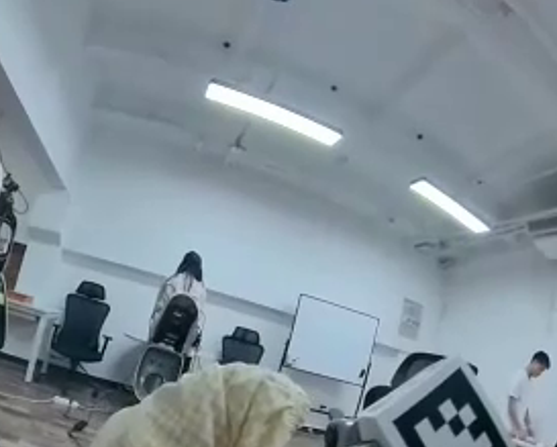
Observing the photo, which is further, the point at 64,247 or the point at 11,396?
the point at 64,247

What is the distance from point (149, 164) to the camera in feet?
10.948

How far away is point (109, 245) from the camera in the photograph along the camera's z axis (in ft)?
9.496

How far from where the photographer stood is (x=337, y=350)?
3.577 m

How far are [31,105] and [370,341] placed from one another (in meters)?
4.150

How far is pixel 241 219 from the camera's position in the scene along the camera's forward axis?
3648 millimetres

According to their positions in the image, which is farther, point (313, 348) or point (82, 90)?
point (313, 348)

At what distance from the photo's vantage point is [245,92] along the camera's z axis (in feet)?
7.895

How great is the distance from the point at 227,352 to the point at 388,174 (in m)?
2.757

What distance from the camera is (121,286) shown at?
2863 millimetres

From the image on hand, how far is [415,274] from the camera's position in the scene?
474.4 cm

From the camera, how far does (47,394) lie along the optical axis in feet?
5.329

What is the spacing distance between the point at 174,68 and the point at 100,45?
2.194ft

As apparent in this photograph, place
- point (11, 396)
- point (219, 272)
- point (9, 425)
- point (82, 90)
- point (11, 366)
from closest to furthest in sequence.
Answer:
point (9, 425) < point (11, 396) < point (11, 366) < point (82, 90) < point (219, 272)

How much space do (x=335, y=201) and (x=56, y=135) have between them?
3.226 meters

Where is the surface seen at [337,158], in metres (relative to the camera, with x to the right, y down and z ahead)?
(0.677, -0.739, 3.831)

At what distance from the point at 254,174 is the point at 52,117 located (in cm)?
233.4

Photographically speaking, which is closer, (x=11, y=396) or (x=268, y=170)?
(x=11, y=396)

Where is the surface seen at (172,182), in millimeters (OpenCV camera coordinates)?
(-1135, -494, 3393)

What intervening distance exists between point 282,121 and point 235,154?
2.997ft

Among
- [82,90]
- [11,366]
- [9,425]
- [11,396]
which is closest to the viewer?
[9,425]

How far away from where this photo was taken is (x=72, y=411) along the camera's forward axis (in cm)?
153.3

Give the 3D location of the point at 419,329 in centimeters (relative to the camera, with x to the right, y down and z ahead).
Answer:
(214.0, 140.7, 457.7)
